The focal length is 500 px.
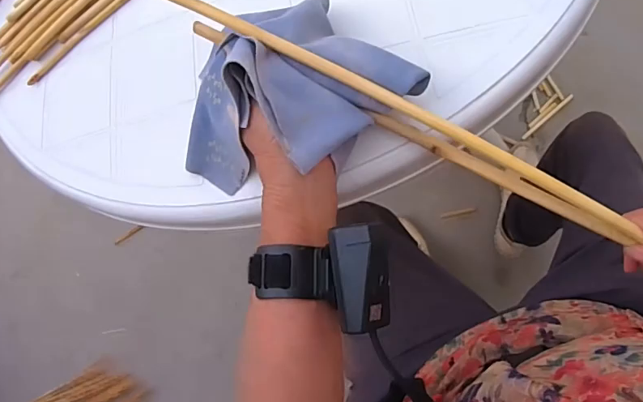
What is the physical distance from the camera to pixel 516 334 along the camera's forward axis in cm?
40.4

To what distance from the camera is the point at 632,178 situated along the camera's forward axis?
0.547m

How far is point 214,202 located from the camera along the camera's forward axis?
42.3 cm

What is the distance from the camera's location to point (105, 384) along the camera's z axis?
1.212m

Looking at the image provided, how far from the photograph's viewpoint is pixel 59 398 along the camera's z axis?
4.118 ft

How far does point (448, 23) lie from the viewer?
1.279 feet

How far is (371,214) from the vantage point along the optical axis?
25.99 inches

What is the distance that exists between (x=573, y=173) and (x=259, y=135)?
44.4 cm

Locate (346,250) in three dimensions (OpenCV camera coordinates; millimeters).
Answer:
(16, 31, 314)

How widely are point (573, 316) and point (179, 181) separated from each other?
37.2cm

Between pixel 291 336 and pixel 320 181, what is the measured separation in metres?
0.108

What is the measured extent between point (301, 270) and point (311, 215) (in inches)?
1.53

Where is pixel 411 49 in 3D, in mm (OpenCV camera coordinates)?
(75, -125, 397)

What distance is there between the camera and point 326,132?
1.101ft

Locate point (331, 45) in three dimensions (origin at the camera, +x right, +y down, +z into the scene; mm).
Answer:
(7, -111, 347)

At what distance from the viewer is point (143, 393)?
3.877 feet
